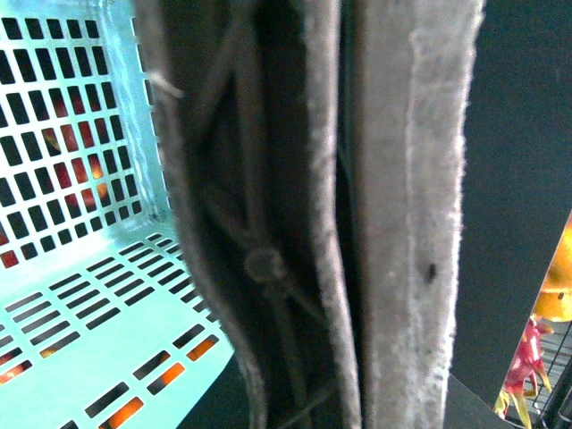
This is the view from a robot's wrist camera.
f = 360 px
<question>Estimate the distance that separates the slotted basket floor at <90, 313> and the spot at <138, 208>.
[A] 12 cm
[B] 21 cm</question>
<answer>A</answer>
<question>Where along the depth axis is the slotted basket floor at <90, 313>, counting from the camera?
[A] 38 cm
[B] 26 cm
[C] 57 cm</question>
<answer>B</answer>
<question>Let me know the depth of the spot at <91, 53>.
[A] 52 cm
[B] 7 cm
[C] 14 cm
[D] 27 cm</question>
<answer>D</answer>
